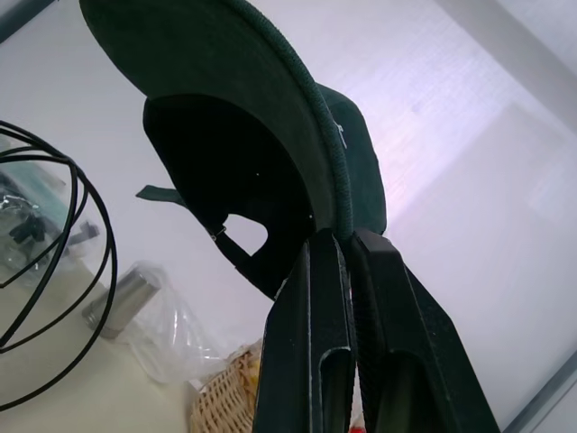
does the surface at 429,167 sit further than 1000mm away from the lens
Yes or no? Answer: No
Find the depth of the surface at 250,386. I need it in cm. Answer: 43.4cm
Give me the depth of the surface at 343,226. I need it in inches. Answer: 3.6in
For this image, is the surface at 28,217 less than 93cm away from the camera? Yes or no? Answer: Yes
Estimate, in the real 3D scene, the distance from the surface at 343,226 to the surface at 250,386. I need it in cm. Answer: 40.4cm
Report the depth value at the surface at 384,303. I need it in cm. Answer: 6.6cm
